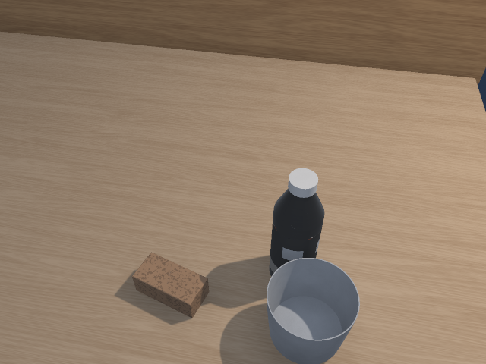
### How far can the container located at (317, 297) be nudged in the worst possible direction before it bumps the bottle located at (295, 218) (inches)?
approx. 0.2 inches

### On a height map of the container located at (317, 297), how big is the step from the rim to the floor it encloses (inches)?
approx. 2.8 inches

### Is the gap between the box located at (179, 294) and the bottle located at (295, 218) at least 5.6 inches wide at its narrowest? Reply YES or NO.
NO

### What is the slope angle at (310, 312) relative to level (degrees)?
approx. 0°

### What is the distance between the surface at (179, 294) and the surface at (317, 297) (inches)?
approx. 6.5 inches

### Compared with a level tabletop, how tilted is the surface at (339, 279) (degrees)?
approx. 86°

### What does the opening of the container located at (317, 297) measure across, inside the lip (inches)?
approx. 3.7 inches

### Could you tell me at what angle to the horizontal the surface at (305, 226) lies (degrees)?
approx. 67°

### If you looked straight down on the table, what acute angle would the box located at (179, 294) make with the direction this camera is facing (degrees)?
approx. 63°

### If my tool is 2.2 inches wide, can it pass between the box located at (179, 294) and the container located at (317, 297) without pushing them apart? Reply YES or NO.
YES

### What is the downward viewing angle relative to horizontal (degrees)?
approx. 46°

